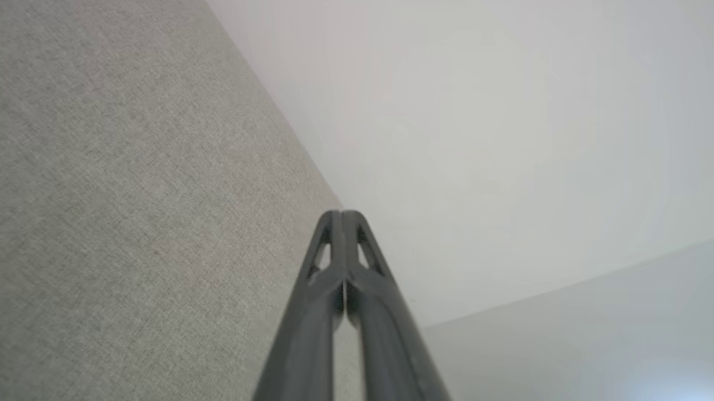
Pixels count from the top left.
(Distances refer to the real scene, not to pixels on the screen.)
What's the spatial distance between the point at (60, 103) and the point at (231, 208)? No need to be exact.
=> about 123 millimeters
What's the spatial distance between the point at (391, 17) and the point at (76, 315)? No need to be exact.
=> about 517 millimeters
What's the spatial distance between the point at (379, 220) and the point at (200, 289)? No need to be exact.
=> about 544 millimeters
The point at (200, 289) is how far from the camera? No need to be exact.
=> about 218 millimeters
